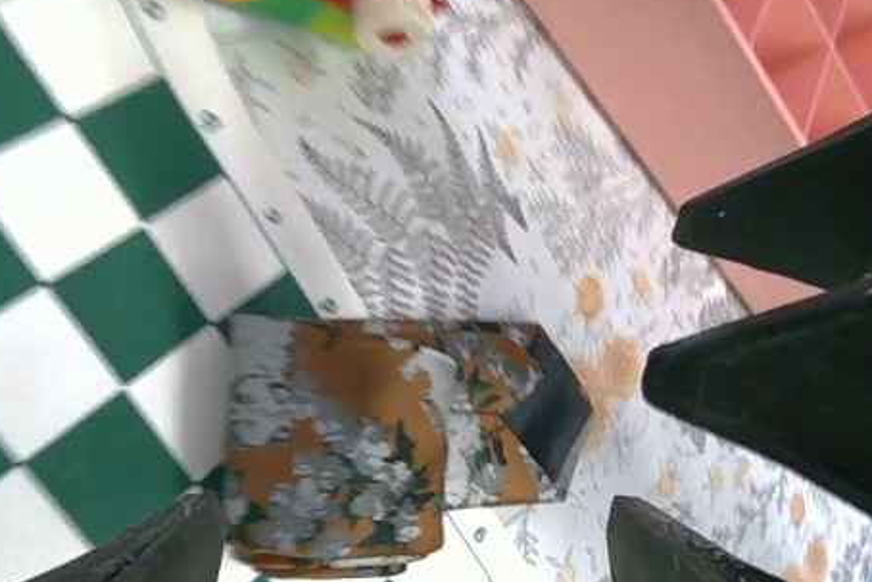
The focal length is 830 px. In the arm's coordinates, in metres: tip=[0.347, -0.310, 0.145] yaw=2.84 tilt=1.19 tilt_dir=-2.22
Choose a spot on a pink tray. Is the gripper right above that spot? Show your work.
Pink tray: pixel (738, 45)
Spot straight below the gripper: (135, 533)
Gap right in the image: about 0.214 m
Gap up in the image: about 0.209 m
Image right, in the arm's axes = (cos(yaw), sin(yaw)) = (cos(2.84), sin(2.84)) = (-0.955, 0.297)
Image up, in the arm's axes = (-sin(yaw), cos(yaw)) = (-0.297, -0.955)
Move = gap right * image right + gap up * image up = 0.214 * (-0.955, 0.297) + 0.209 * (-0.297, -0.955) = (-0.266, -0.136) m
Goal = tip + move = (0.347, -0.310) + (-0.266, -0.136) = (0.081, -0.446) m
Length of the move = sqrt((-0.266)^2 + (-0.136)^2) = 0.299 m
Lined up (within 0.02 m)? 0.299 >= 0.02, so no
